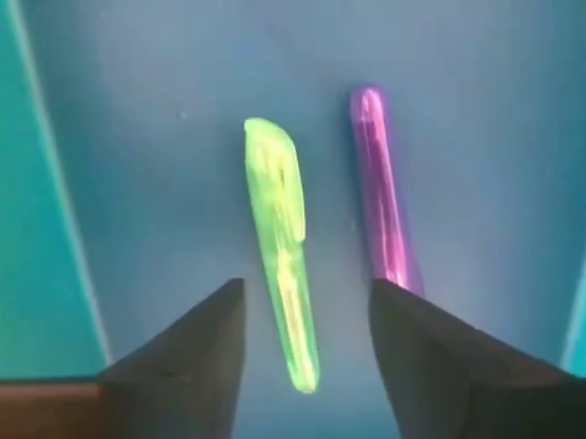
Working rightmost-first in the camera view, which should be grasped before the other, the purple marker at <380, 205> or the green marker at <283, 243>?
the purple marker
If a sideways scanning beam hits the green marker at <283, 243> after the purple marker at <380, 205>, is it travelling toward the left or right?
left
